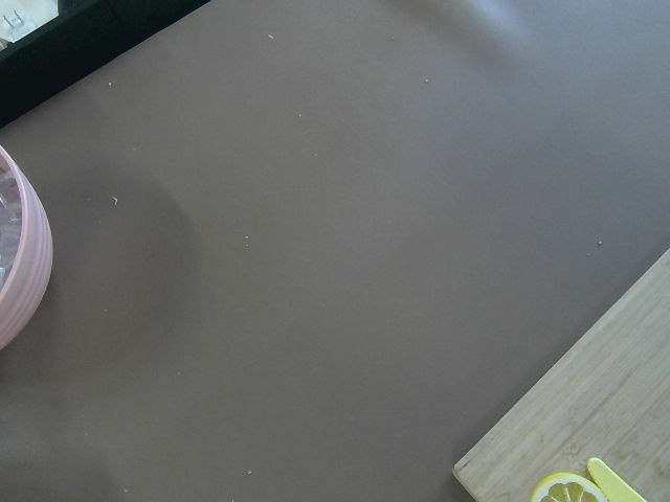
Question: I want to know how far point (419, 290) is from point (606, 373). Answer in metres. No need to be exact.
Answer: Approximately 0.15 metres

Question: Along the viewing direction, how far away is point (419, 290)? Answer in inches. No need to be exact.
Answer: Approximately 16 inches

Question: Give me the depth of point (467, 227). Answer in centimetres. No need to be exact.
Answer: Approximately 41 centimetres

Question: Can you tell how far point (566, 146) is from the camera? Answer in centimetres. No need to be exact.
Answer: Approximately 44 centimetres

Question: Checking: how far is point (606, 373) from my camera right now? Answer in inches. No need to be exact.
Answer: Approximately 14 inches

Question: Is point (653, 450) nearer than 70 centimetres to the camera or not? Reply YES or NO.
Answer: YES

